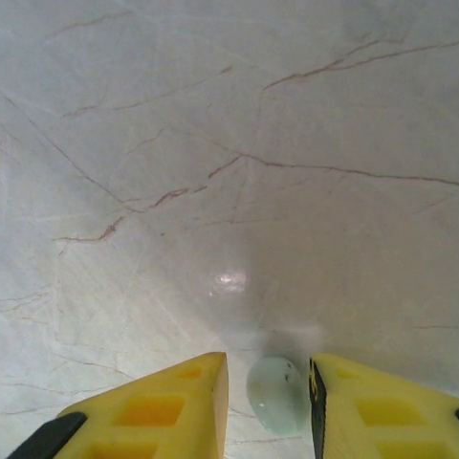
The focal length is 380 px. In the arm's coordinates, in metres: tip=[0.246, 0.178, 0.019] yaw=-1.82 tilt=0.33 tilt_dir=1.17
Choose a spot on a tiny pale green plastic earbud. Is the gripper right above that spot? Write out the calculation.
Tiny pale green plastic earbud: pixel (276, 396)
Going straight down, the gripper lands at: (279, 347)
Offset right in the image ≈ 0.001 m
Offset up in the image ≈ -0.009 m
Image right, in the arm's axes = (cos(yaw), sin(yaw)) = (cos(-1.82), sin(-1.82)) = (-0.247, -0.969)
Image up, in the arm's axes = (-sin(yaw), cos(yaw)) = (0.969, -0.247)
Move = offset right × image right + offset up × image up = 0.001 × (-0.247, -0.969) + (-0.009) × (0.969, -0.247) = (-0.009, 0.001) m
Goal = tip + move = (0.246, 0.178) + (-0.009, 0.001) = (0.237, 0.179) m
Distance to move = √((-0.009)² + 0.001²) = 0.009 m
Lined up (within 0.02 m)? 0.009 < 0.02, so yes
